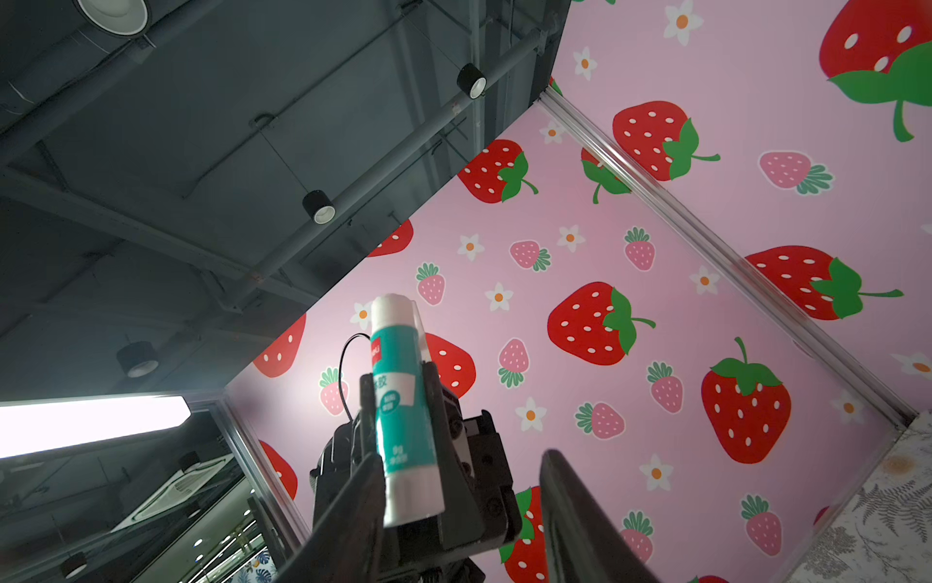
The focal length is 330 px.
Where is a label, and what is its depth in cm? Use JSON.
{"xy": [403, 418], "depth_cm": 10.7}
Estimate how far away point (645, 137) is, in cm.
67.7
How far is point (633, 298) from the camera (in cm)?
70.0
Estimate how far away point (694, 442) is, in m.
0.634
